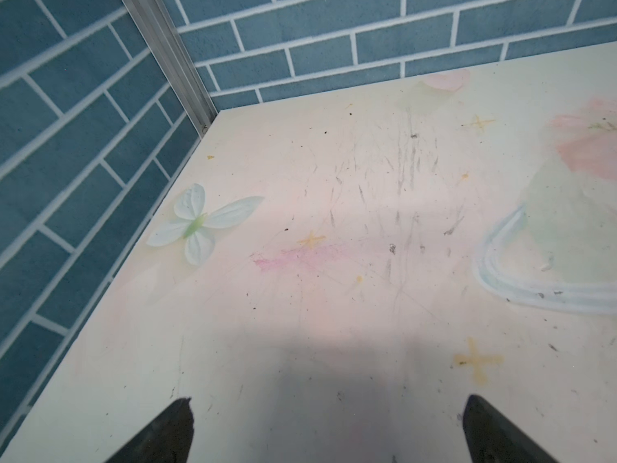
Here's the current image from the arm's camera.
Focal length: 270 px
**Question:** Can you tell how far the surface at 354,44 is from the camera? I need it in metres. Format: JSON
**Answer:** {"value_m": 0.363}

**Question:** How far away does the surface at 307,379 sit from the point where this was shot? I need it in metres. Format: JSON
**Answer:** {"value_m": 0.161}

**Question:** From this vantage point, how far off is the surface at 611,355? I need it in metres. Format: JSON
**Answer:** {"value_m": 0.126}

